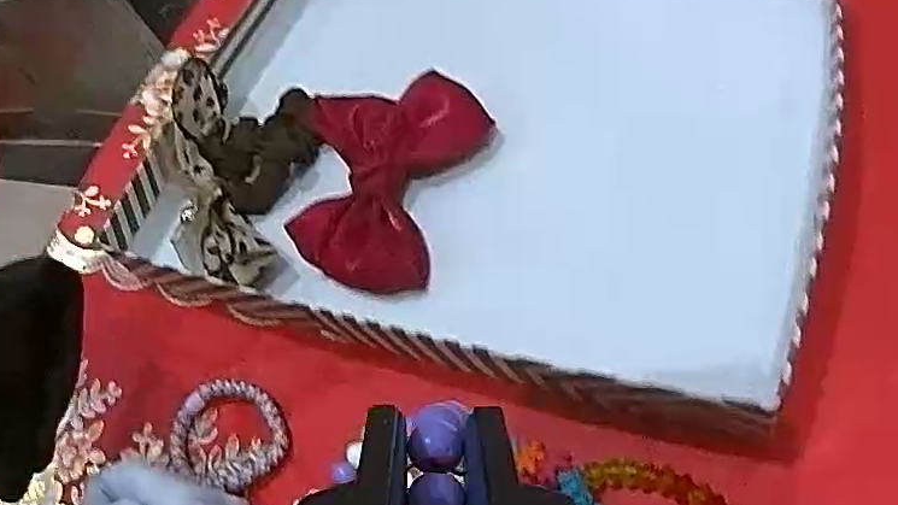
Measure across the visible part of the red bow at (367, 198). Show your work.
Real size ≈ 10.3 cm
Endpoints: (333, 277), (420, 76)
Size in the image = √((420 - 333)² + (277 - 76)²) = 219 px
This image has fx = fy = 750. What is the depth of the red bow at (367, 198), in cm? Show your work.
Depth = focal length × real size / size in the image = 750 × 10.3 / 219 = 35.3 cm
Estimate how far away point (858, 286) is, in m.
0.24
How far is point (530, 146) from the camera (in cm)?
33.2
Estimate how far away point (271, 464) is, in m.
0.29
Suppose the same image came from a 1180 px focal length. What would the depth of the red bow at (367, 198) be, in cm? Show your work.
Depth = focal length × real size / size in the image = 1180 × 10.3 / 219 = 55.5 cm
